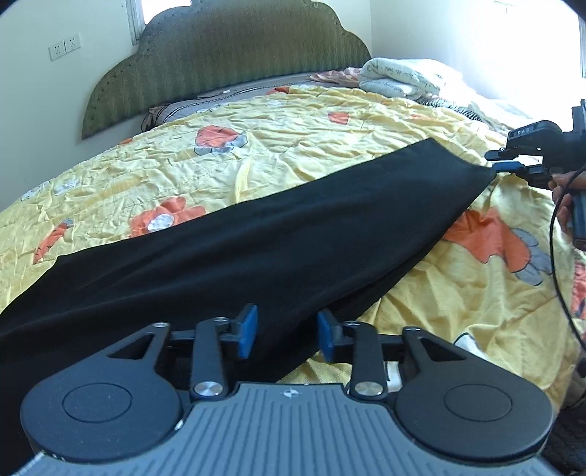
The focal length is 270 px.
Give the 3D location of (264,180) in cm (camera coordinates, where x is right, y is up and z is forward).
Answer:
(-3.1, 8.0, 33.3)

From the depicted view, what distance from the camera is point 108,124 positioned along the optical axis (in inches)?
42.19

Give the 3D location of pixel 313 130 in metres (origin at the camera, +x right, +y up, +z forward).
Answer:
(0.044, 0.208, 0.466)

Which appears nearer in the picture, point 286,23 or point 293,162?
point 293,162

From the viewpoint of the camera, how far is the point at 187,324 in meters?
0.17

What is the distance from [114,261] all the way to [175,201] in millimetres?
120

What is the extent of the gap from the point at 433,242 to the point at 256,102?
689mm

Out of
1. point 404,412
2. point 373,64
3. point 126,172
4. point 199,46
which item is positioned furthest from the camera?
point 199,46

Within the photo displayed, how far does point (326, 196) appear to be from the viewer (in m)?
0.28

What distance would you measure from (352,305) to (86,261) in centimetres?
25.3

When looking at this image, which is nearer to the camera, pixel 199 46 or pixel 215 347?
pixel 215 347

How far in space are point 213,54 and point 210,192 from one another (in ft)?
4.36

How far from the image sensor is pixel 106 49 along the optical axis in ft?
2.84

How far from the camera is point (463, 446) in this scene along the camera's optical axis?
0.04 m

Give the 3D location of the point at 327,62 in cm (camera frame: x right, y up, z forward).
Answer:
(27.1, 129.7, 162.0)

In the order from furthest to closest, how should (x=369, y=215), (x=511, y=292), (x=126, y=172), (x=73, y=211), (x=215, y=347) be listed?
(x=126, y=172) → (x=73, y=211) → (x=369, y=215) → (x=511, y=292) → (x=215, y=347)

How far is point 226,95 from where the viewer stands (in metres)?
1.10

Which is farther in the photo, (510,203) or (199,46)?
(199,46)

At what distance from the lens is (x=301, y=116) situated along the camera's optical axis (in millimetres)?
543

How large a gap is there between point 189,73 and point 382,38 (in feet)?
5.26

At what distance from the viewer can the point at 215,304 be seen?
0.18 meters

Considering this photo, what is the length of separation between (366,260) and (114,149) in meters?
0.69

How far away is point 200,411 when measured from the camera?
0.05 metres
